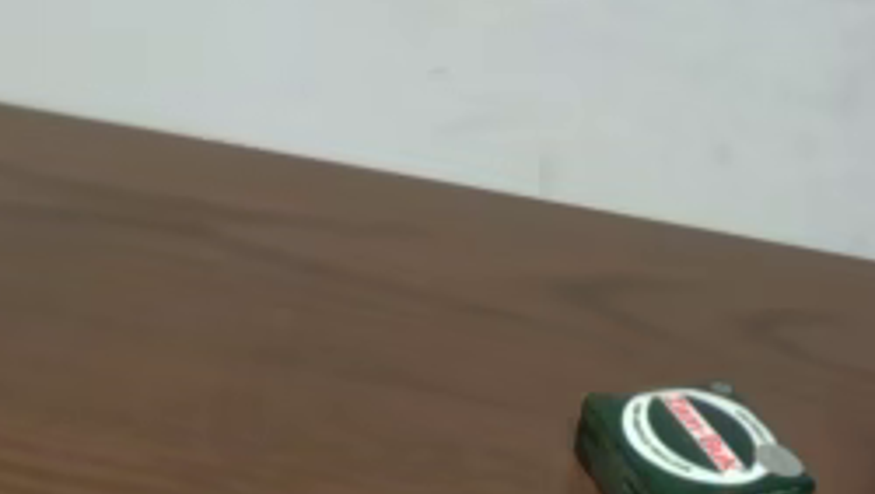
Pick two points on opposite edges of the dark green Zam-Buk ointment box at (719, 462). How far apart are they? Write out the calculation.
Real size ~ 7.2 cm
Endpoints: (591, 471), (797, 458)
Size in pixels = sqrt((797 - 591)**2 + (471 - 458)**2) = 206 px
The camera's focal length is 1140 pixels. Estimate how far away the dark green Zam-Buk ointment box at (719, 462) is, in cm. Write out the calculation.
Distance = focal length * real size / size in pixels = 1140 * 7.2 / 206 = 39.8 cm
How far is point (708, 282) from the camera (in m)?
0.565
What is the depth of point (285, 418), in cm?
41.7
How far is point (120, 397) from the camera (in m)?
0.414
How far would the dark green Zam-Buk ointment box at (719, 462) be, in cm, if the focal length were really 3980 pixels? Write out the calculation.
Distance = focal length * real size / size in pixels = 3980 * 7.2 / 206 = 139.1 cm
